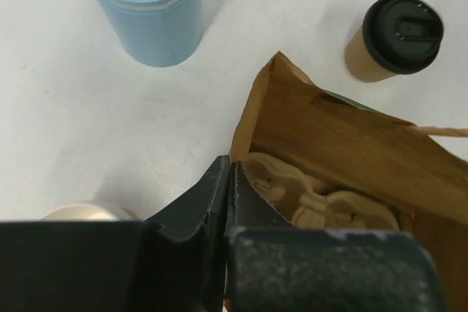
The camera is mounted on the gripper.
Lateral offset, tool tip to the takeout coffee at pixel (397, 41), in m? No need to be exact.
right 0.16m
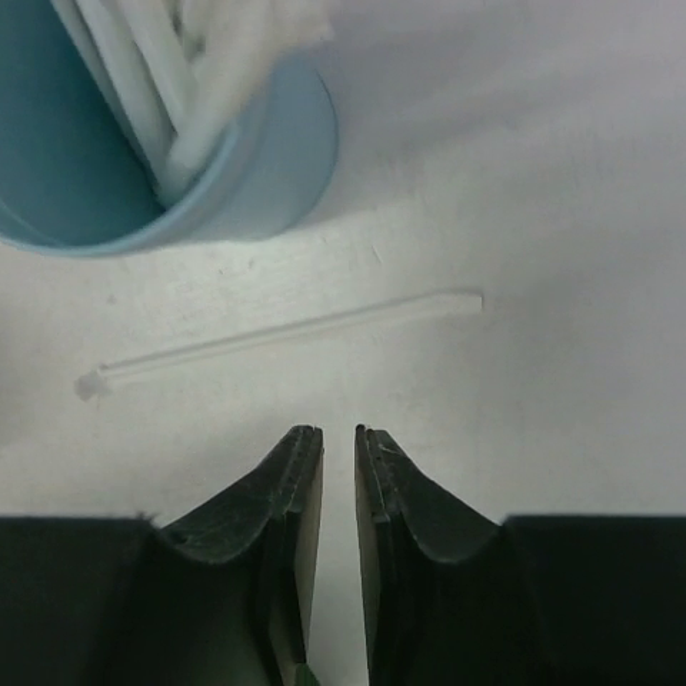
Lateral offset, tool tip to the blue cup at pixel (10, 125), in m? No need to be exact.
left 0.11m
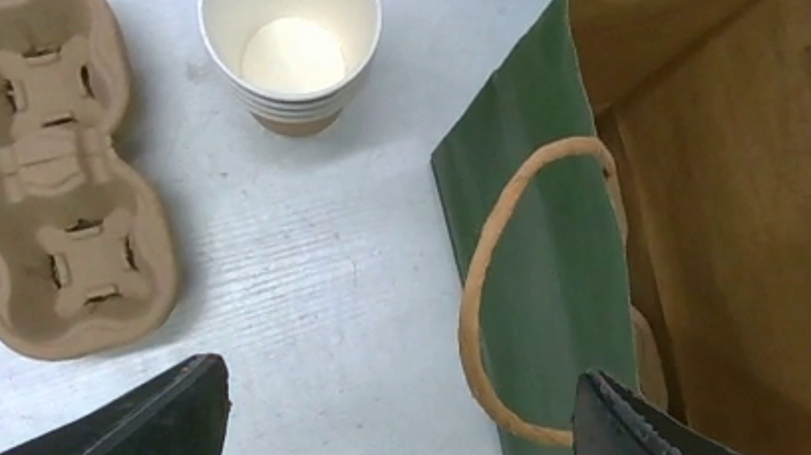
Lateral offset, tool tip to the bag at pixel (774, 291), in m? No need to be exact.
right 0.17m
